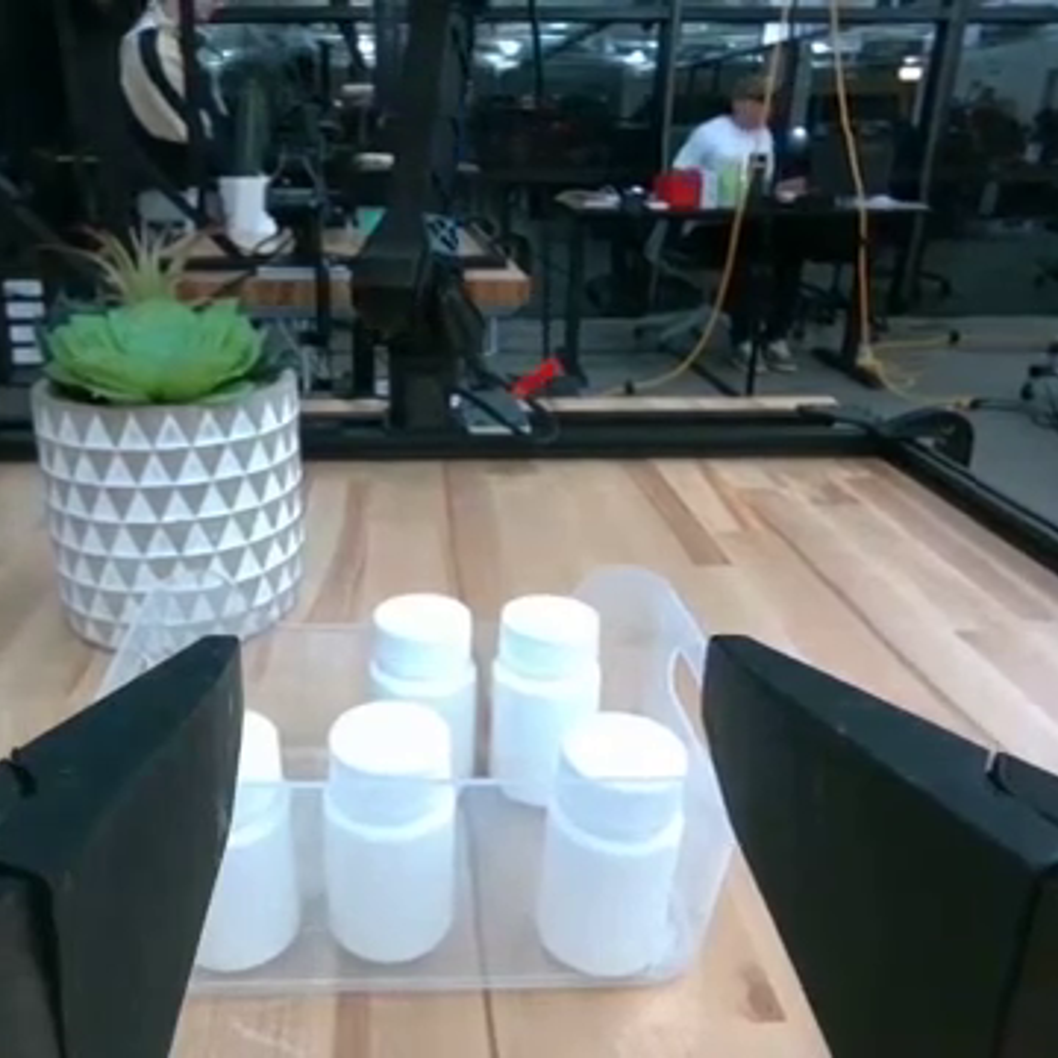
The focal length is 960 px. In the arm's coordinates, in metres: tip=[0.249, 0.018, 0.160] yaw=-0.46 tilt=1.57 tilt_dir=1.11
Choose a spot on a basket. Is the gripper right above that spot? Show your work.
Basket: at (677, 633)
Spot straight below the gripper: below the picture
Offset right in the picture: about 0.077 m
Offset up in the picture: about 0.192 m
Picture right, in the arm's axes = (cos(yaw), sin(yaw)) = (cos(-0.46), sin(-0.46)) = (0.896, -0.444)
Picture up, in the arm's axes = (-sin(yaw), cos(yaw)) = (0.444, 0.896)
Move = offset right * picture right + offset up * picture up = 0.077 * (0.896, -0.444) + 0.192 * (0.444, 0.896) = (0.154, 0.138) m
Goal = tip + move = (0.249, 0.018) + (0.154, 0.138) = (0.403, 0.156) m
Distance to move = sqrt(0.154^2 + 0.138^2) = 0.207 m
Lined up (within 0.02 m)? 0.207 >= 0.02, so no
